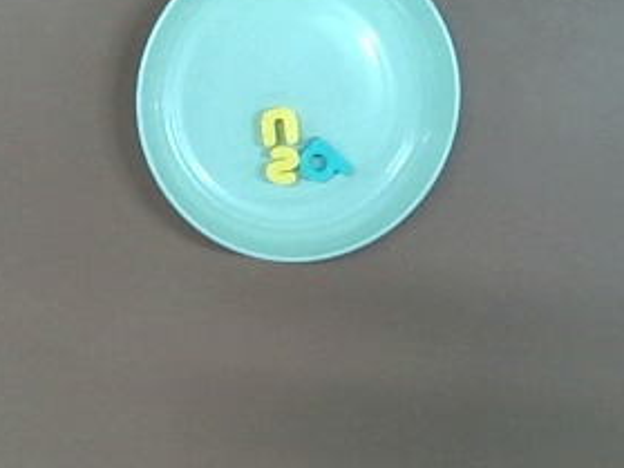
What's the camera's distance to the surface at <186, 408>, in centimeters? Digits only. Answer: 58.6
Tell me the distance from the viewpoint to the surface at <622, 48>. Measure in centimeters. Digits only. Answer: 58.8
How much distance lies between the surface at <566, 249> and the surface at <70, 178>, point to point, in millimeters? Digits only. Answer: 333
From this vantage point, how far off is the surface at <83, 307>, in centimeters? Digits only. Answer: 55.8
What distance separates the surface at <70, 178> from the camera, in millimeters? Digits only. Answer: 538
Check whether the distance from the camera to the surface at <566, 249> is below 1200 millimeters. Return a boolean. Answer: True
